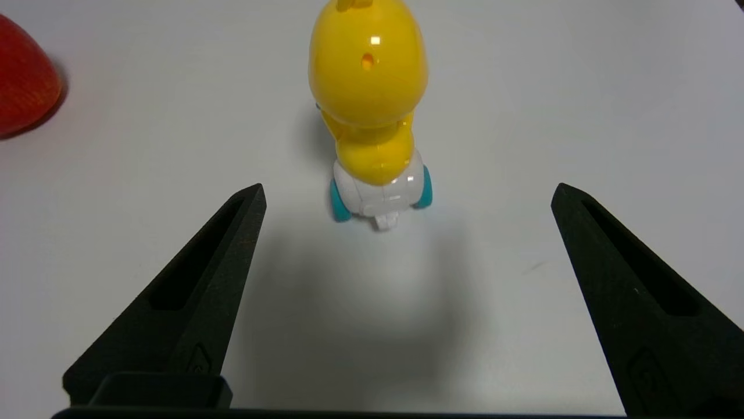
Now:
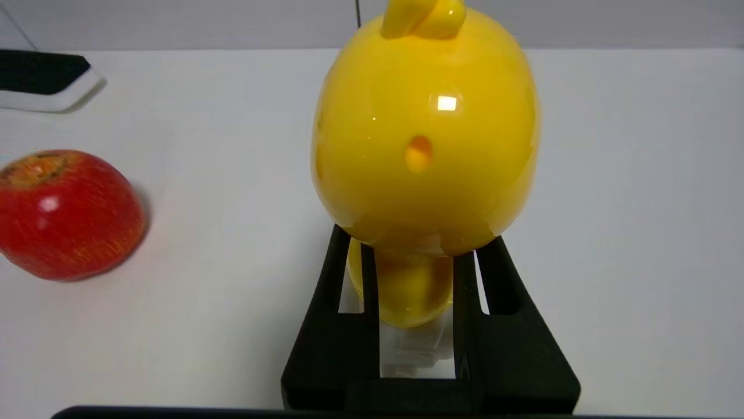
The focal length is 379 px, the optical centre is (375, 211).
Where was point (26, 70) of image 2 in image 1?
out of view
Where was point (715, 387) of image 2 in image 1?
[564, 140]
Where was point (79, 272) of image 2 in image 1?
[4, 123]
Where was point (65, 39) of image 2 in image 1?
out of view
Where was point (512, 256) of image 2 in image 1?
hidden
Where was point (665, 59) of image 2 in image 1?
out of view
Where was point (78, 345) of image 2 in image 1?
[25, 188]
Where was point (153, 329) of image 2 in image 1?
[93, 167]
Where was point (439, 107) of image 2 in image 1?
moved
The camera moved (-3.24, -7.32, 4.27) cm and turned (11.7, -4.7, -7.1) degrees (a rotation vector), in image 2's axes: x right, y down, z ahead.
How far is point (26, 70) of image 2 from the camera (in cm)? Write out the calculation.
Match in image 1: out of view, so can't triangulate
Depth ≈ 39.3 cm
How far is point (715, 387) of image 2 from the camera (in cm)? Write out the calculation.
Match in image 1: (564, 140)
Lens distortion: small
Corrected for the turn = (564, 140) rotated by (-11.7, 4.7, 7.1) degrees = (605, 243)
Disparity in y = 243 − 387 = -144 px
Pixels from centre = 243 − 211 = 32 px
Depth = (focal length × move down − pixels from centre × move ahead) / disparity = (379 × (-7.32) − 32 × 4.27) / (-144) = (-2774.28 − 136.64) / (-144) = -2910.92 / (-144) = 20.2 cm
